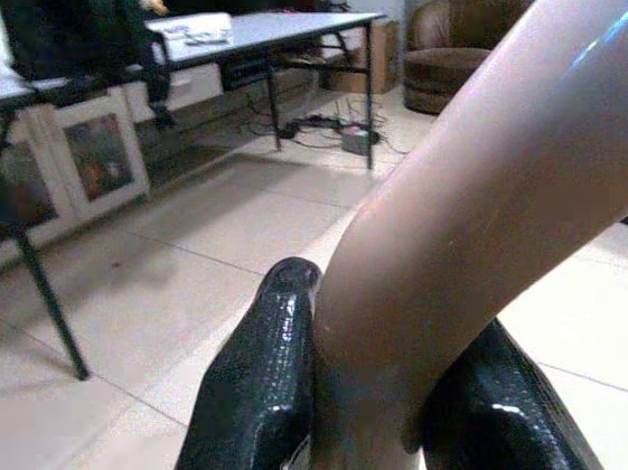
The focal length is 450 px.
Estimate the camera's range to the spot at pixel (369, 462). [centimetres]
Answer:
7.2 centimetres
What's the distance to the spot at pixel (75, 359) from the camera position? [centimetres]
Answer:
103.6 centimetres
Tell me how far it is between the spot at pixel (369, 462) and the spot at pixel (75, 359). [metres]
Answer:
1.139 metres
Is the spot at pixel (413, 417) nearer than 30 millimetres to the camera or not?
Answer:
no
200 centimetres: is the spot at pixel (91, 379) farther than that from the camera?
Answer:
no
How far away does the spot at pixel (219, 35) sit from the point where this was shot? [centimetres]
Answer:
131.4 centimetres
